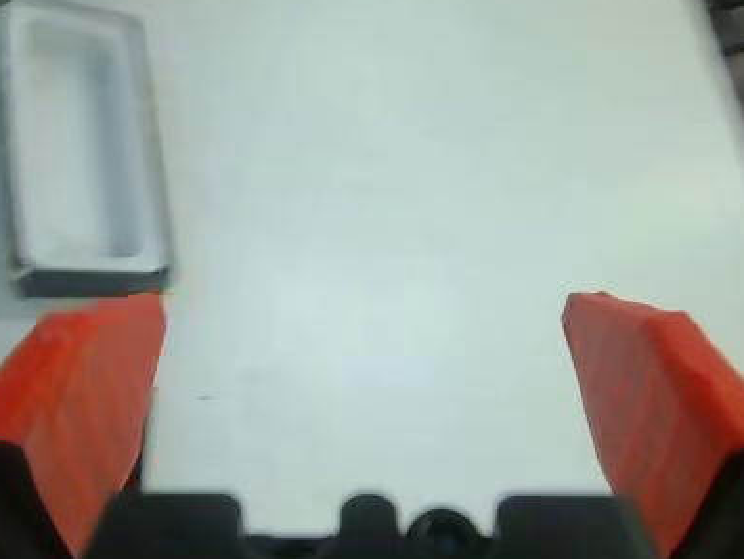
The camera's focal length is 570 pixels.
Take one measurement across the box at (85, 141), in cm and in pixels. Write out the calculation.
Real span ~ 5.1 cm
Endpoints: (1, 150), (158, 135)
Span in pixels = sqrt((158 - 1)**2 + (150 - 135)**2) = 158 px
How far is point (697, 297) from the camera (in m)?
0.448
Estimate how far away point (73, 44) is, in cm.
20.9
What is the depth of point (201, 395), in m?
0.215
